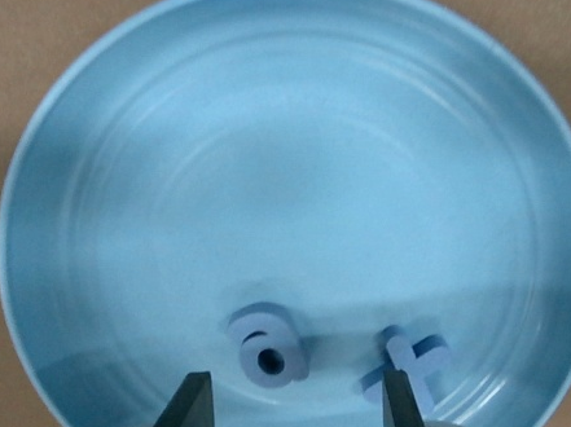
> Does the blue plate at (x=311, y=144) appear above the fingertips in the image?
yes
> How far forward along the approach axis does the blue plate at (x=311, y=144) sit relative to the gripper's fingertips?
around 1.7 cm
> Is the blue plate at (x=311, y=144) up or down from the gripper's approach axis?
up
